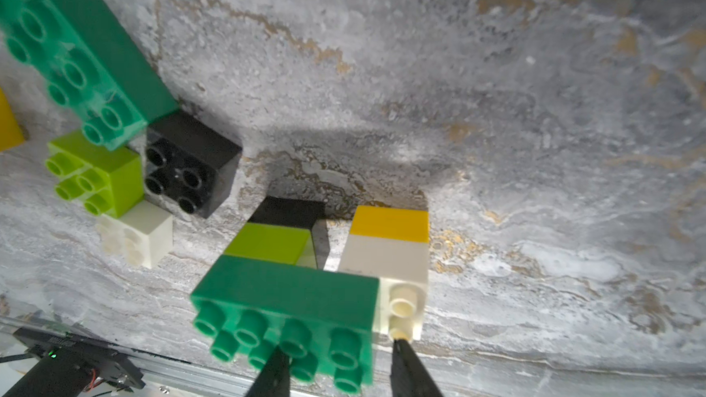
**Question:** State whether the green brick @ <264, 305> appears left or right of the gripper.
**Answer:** left

